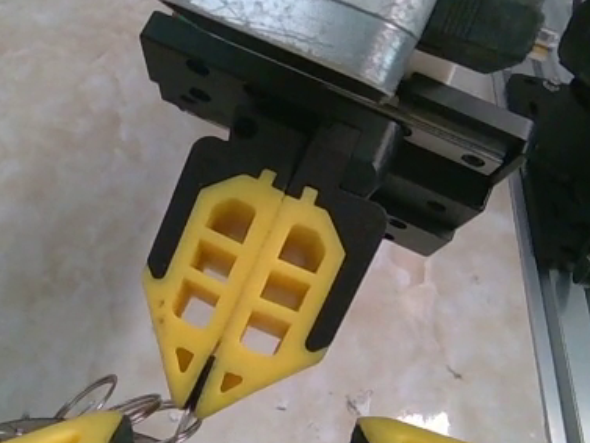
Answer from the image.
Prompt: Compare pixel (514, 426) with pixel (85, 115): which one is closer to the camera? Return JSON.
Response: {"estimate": "pixel (514, 426)"}

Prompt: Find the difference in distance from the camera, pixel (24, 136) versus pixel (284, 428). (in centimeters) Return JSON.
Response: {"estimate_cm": 8.7}

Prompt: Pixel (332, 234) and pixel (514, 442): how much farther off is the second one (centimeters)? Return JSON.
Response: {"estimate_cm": 18.3}

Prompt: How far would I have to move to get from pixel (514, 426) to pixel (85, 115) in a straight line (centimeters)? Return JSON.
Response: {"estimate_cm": 33.3}

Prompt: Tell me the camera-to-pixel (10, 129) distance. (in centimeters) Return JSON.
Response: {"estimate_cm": 40.1}

